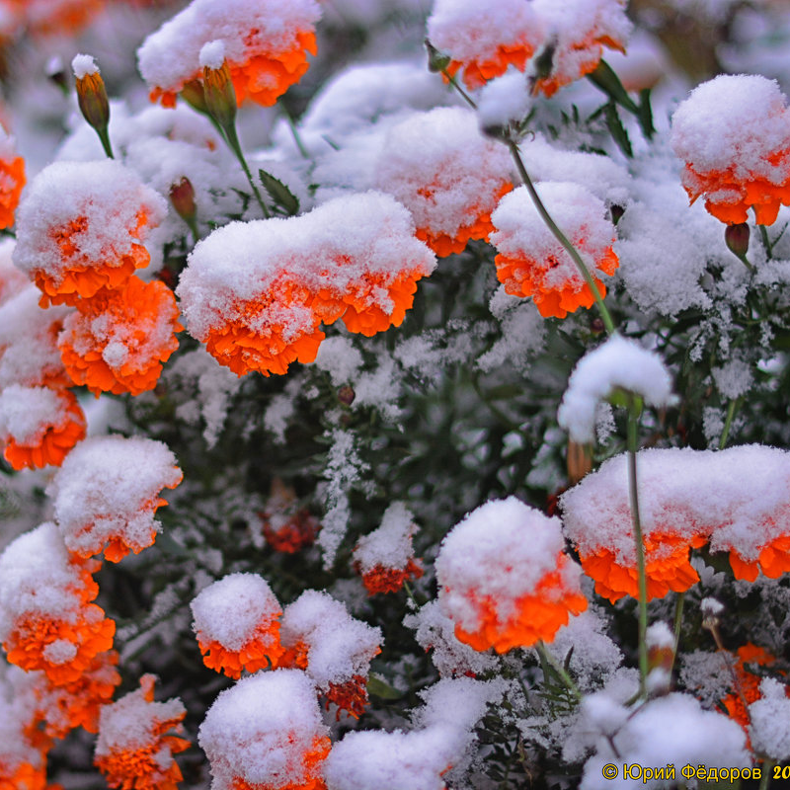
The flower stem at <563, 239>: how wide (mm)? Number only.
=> 2
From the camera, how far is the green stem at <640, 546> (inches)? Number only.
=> 11.8
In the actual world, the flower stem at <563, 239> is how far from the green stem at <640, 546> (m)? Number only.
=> 0.095
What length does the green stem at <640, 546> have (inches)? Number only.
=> 3.6
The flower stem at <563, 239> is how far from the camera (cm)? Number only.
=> 32.1
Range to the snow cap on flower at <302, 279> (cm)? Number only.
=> 36.3
